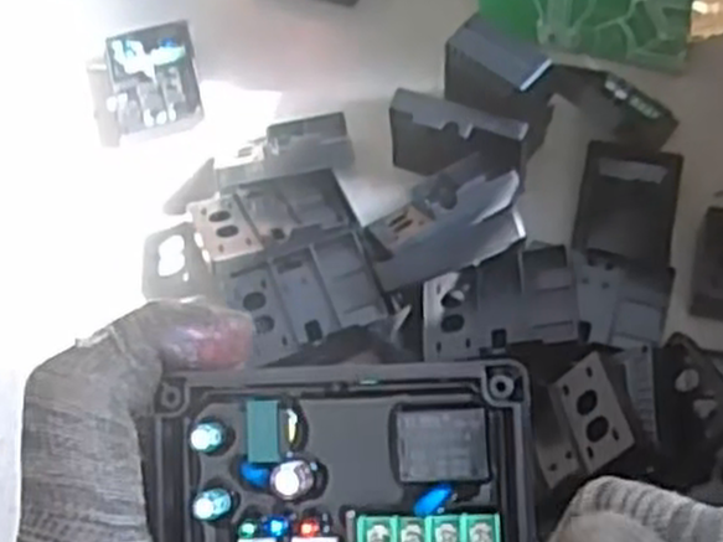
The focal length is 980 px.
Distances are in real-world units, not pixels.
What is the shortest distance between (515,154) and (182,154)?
0.31 metres

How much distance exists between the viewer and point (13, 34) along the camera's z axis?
1.01m

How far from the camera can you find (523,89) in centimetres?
80.7

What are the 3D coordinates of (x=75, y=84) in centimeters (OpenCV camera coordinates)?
(-27.6, -17.9, 96.4)

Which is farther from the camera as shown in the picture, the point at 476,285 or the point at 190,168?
the point at 190,168

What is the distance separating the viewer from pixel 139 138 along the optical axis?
93.8 centimetres

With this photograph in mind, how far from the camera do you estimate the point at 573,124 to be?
0.91 meters

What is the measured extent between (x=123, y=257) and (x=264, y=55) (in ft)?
0.82

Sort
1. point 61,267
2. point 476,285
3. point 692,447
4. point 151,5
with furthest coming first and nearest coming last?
point 151,5
point 61,267
point 476,285
point 692,447

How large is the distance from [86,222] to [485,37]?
39.5 cm

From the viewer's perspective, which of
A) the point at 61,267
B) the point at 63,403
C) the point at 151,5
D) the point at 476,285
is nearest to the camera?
the point at 63,403

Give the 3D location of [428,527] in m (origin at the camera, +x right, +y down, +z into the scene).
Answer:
(0.015, 0.057, 0.214)

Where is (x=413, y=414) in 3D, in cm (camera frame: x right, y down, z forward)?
(1.1, 3.1, 21.1)

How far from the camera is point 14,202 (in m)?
0.91

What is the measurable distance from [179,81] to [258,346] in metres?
0.30

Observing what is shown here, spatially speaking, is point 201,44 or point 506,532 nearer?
point 506,532

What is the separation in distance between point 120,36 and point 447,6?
0.32 metres

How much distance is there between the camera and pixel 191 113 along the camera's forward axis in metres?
0.95

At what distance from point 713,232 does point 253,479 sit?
0.68 meters

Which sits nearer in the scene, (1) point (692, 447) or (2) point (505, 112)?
(1) point (692, 447)

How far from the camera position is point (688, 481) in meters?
0.70

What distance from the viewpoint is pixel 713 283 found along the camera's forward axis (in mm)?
804

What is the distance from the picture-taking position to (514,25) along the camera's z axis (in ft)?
3.08
